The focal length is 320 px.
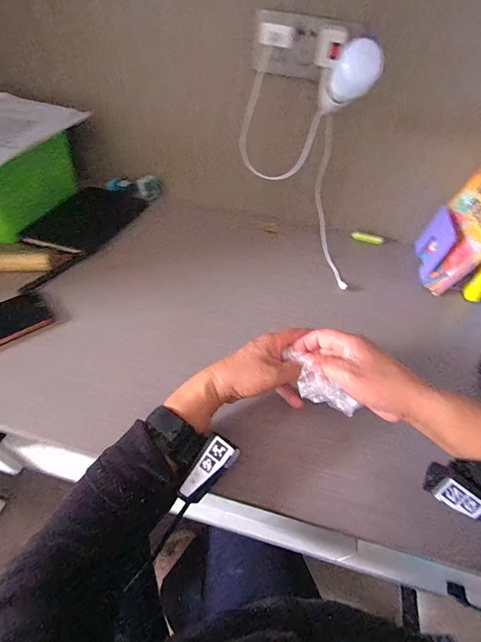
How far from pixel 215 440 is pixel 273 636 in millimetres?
158

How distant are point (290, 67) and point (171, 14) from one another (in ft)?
0.841

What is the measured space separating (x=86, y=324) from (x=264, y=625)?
1.374 feet

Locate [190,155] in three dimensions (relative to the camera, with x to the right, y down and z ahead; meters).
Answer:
(-0.108, -0.358, 0.701)

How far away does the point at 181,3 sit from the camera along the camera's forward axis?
0.577 m

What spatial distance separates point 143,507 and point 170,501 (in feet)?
0.088

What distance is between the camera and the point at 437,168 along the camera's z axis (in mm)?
619

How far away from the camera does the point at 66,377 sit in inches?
17.44

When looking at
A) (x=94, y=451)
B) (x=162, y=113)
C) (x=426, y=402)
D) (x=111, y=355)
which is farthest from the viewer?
(x=162, y=113)

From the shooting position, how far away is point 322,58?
48.6cm

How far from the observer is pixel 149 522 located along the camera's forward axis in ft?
0.923

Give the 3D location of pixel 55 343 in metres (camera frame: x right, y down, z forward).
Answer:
(-0.267, 0.032, 0.468)

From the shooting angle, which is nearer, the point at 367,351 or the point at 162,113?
the point at 367,351

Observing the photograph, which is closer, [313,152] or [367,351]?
[367,351]

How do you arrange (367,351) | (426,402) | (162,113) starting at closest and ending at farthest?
1. (426,402)
2. (367,351)
3. (162,113)

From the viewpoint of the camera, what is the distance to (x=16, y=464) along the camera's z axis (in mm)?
503

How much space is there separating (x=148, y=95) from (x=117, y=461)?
2.243ft

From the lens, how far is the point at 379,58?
1.213 ft

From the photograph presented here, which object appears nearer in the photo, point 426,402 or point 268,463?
point 426,402

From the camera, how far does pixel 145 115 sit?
674 millimetres

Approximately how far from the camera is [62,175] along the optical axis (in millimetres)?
669

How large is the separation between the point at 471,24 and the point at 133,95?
57.8cm

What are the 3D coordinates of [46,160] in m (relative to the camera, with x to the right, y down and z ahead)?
(-0.370, -0.305, 0.617)
